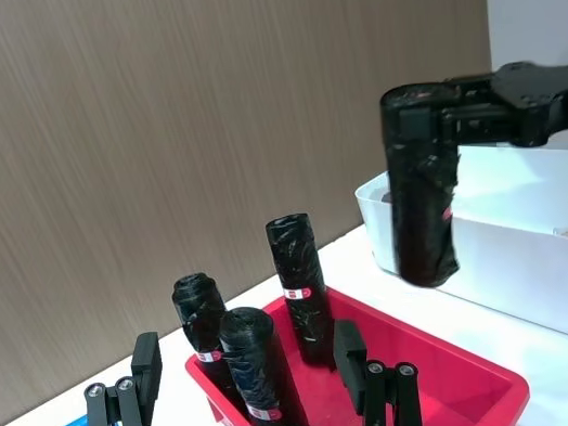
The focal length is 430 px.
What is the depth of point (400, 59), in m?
0.711
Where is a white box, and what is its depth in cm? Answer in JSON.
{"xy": [513, 203], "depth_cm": 58.6}
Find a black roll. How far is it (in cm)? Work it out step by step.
Pixel: (291, 237)
Endpoints: (286, 297), (325, 287)
Size in the image = √((325 - 286)² + (297 - 287)²) = 40 px
Real size ≈ 4.3 cm
Depth = focal length × real size / size in the image = 430 × 4.3 / 40 = 46.2 cm
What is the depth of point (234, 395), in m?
0.399
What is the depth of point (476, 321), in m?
0.460
